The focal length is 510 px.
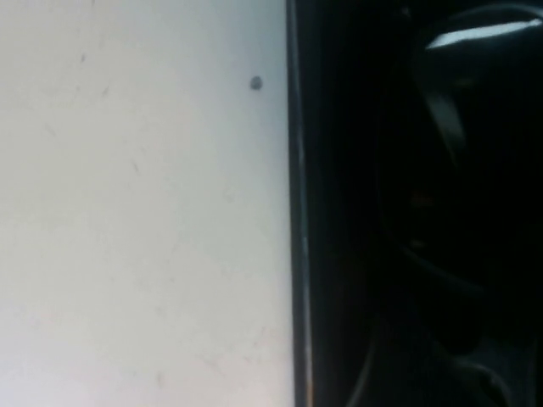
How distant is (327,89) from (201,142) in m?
0.038

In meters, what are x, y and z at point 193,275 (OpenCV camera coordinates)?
(-0.023, 0.018, 0.154)

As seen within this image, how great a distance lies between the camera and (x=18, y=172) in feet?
0.488

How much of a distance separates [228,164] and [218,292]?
3.9cm

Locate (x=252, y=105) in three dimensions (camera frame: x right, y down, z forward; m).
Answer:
(-0.005, -0.030, 0.142)

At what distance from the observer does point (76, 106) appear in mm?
144

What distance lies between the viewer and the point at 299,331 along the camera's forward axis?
0.491 ft

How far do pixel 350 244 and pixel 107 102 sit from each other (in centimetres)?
7.8

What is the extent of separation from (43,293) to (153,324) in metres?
0.034

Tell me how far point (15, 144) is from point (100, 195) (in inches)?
1.07

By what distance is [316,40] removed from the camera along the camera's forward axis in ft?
0.438

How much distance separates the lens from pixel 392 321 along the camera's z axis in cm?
14.0

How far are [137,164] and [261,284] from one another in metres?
0.050

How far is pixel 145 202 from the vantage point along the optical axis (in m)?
0.150

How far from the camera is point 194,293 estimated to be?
0.511ft

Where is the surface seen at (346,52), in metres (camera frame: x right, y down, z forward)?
(0.020, -0.042, 0.134)

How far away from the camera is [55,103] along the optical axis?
0.144 metres

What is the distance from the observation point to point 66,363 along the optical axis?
16.1 centimetres
